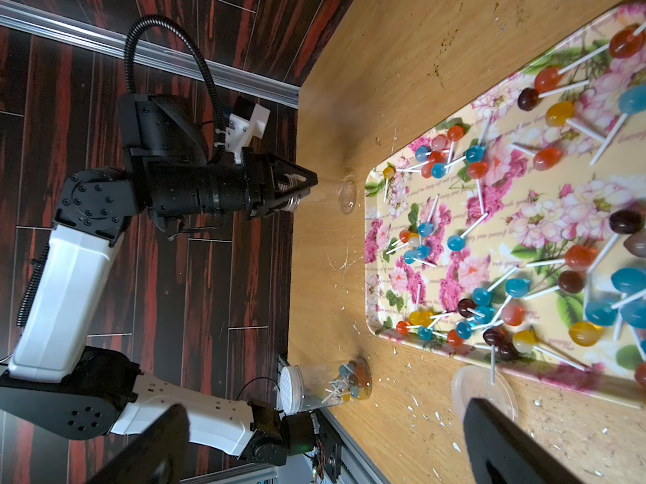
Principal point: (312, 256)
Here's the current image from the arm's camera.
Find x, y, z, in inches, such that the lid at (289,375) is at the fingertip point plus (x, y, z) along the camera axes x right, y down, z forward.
-1.7, 3.8, 11.1
